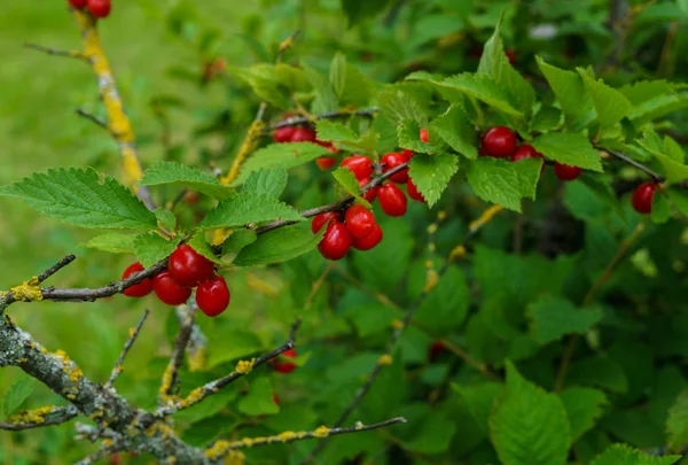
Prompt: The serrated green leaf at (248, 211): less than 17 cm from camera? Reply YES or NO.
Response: NO.

